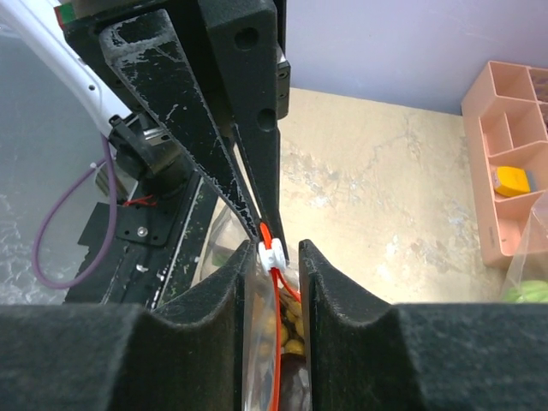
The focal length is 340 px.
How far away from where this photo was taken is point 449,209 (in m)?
0.507

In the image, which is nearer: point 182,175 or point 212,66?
point 212,66

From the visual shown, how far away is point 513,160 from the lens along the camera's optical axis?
0.496m

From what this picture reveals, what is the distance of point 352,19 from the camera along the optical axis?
0.530m

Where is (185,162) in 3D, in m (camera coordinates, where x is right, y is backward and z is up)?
(-0.135, -0.482, 0.068)

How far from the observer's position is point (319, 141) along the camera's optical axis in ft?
1.836

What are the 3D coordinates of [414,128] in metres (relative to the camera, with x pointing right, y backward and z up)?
(0.235, -0.583, 0.141)

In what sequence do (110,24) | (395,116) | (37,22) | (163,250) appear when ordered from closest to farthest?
(110,24), (37,22), (163,250), (395,116)

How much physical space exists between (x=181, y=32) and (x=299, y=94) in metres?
0.533

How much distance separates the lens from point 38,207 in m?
0.467

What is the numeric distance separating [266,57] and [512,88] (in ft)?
2.010

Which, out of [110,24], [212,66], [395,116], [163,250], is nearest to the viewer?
[110,24]

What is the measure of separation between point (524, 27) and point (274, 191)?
57.8 centimetres

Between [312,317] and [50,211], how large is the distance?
0.498 meters

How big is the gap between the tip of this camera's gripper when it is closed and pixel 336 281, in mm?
58

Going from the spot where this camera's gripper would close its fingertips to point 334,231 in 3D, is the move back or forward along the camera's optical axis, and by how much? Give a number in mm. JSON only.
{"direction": "forward", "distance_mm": 331}

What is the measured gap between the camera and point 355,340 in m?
0.048

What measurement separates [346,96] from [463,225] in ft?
0.990

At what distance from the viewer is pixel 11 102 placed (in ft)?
1.831

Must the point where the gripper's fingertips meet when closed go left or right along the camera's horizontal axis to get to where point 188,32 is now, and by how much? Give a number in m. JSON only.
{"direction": "left", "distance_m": 0.028}

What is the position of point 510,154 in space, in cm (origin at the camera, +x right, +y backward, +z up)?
(34.1, -49.0, 8.2)

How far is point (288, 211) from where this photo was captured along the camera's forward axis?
0.493 meters

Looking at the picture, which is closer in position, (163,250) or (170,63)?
(170,63)

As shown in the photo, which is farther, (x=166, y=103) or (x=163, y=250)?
(x=163, y=250)

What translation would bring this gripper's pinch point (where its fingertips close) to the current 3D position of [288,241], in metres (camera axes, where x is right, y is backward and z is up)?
(0.013, -0.321, -0.027)

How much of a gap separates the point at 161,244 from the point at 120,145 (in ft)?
0.461

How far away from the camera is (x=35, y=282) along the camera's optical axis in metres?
0.418
